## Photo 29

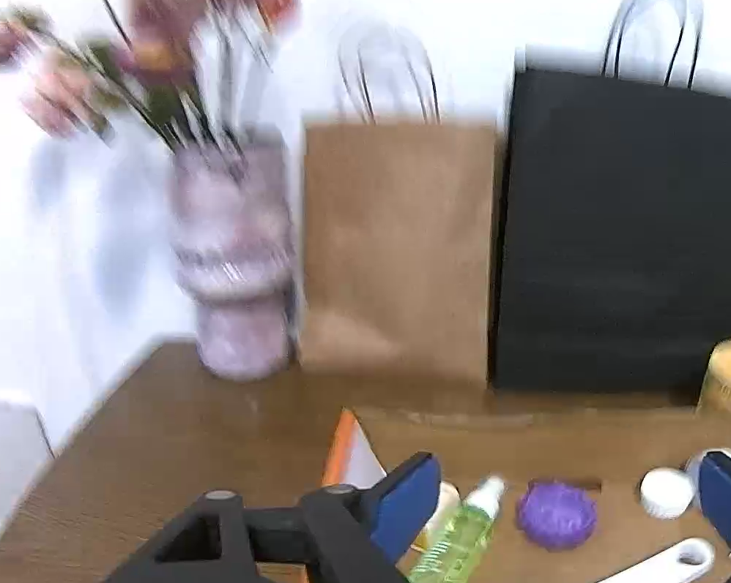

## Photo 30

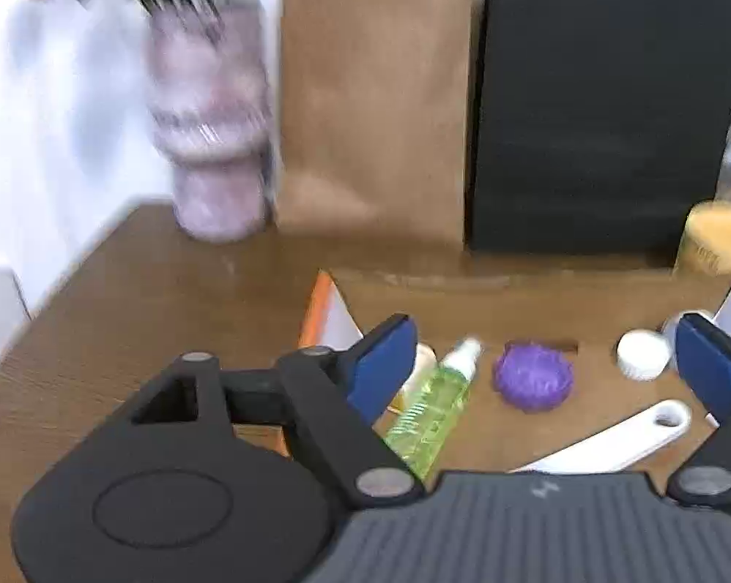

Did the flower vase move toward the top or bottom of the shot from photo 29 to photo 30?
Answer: top
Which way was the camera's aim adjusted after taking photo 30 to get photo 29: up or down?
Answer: up
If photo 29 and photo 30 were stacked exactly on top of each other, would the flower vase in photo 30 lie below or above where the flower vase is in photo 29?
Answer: above
